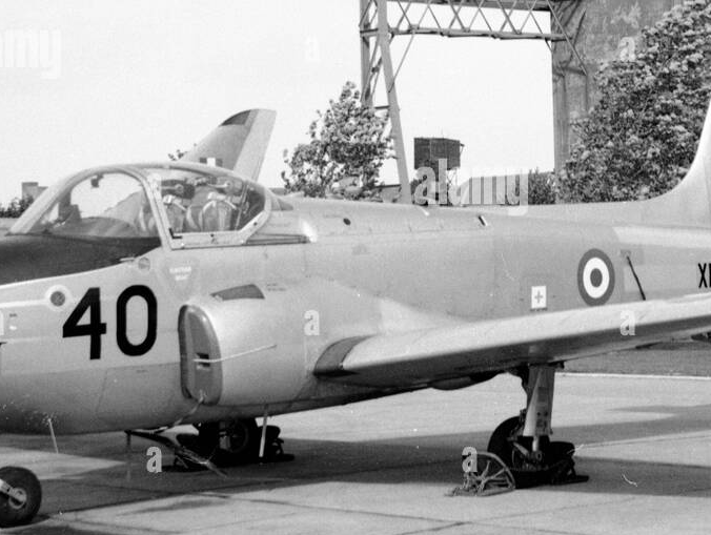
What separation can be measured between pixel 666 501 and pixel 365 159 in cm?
4218

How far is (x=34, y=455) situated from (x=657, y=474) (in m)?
7.20

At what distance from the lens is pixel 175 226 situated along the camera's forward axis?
12311 millimetres

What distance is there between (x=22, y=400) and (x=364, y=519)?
2.76 m

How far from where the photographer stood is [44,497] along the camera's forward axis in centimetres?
1351

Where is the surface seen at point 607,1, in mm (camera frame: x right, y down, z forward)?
(10814, -11449, 63125)

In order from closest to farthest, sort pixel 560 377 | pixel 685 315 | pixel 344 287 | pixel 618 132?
pixel 685 315
pixel 344 287
pixel 560 377
pixel 618 132

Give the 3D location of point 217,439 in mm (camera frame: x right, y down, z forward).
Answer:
(-1411, 1768, 15447)

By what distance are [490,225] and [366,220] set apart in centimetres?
148

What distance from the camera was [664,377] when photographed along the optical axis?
2581cm

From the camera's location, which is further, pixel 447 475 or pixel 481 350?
pixel 447 475

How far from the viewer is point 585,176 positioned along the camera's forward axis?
5188 cm

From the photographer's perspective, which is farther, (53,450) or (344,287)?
(53,450)

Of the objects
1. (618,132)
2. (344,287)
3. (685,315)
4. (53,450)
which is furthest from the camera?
(618,132)

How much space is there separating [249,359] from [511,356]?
216 cm

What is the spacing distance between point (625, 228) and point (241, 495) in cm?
512

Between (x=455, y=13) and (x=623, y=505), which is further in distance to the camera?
(x=455, y=13)

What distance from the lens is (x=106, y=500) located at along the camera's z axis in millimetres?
13238

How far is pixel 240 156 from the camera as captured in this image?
20.4 metres

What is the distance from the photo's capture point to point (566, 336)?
38.3 ft

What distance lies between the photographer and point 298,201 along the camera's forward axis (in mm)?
13501

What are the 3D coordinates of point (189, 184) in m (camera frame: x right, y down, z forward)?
(-1.38, -0.70, 12.56)

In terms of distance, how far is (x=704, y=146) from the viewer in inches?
677
